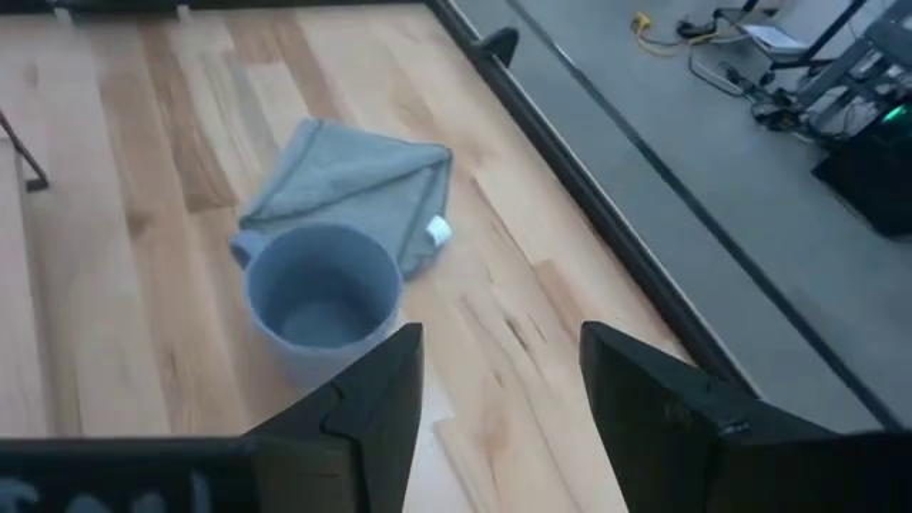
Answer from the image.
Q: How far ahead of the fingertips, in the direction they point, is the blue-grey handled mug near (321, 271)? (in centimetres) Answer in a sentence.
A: Counting only the direction the gripper points, the blue-grey handled mug near (321, 271) is ahead of the jaw tips by 20.0cm.
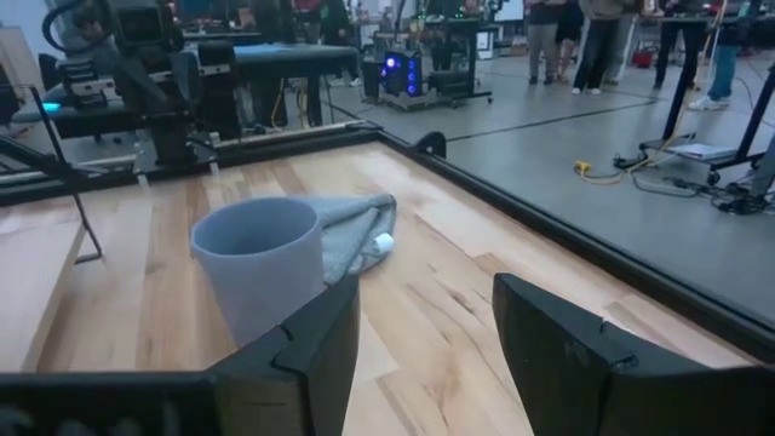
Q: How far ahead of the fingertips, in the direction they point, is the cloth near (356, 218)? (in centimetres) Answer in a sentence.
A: Counting only the direction the gripper points, the cloth near (356, 218) is ahead of the jaw tips by 33.6cm.
